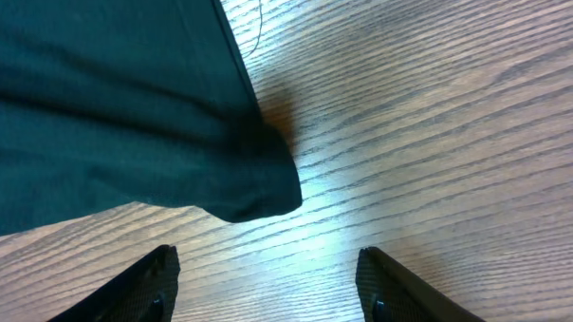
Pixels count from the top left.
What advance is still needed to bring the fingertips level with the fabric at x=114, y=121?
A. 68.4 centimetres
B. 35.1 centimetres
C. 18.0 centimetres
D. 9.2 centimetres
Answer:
D. 9.2 centimetres
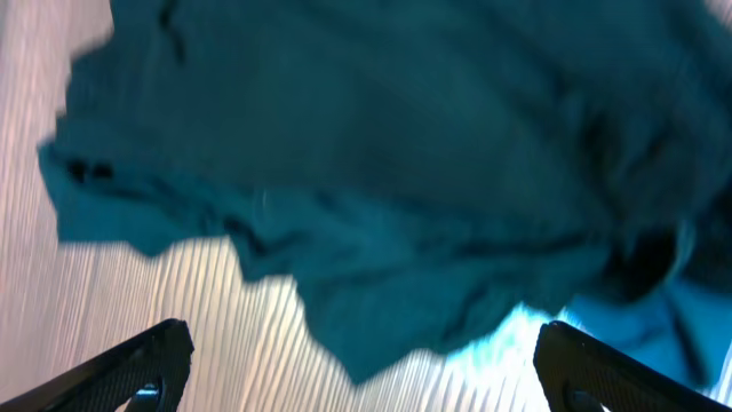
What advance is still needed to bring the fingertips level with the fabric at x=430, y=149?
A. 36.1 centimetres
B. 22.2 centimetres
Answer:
B. 22.2 centimetres
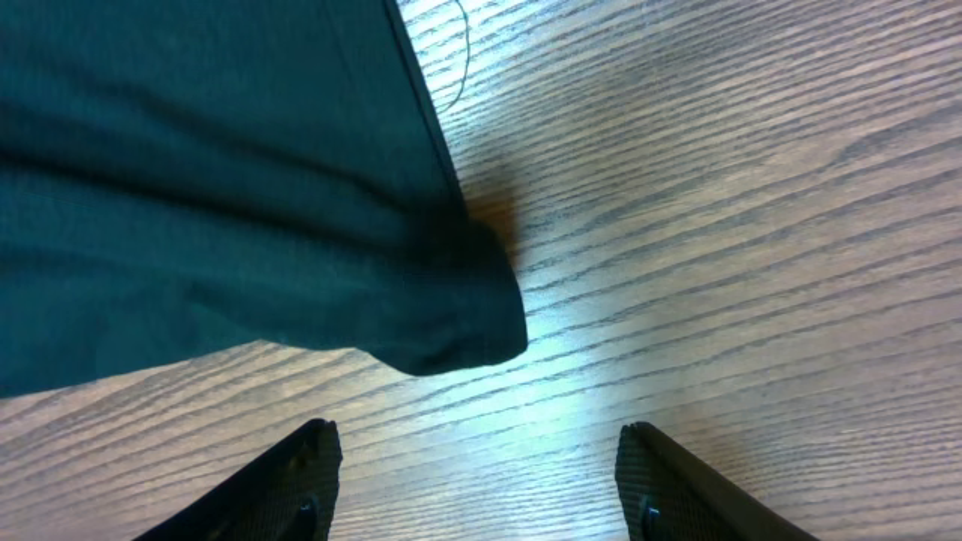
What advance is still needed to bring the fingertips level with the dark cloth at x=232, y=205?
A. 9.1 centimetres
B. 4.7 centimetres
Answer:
A. 9.1 centimetres
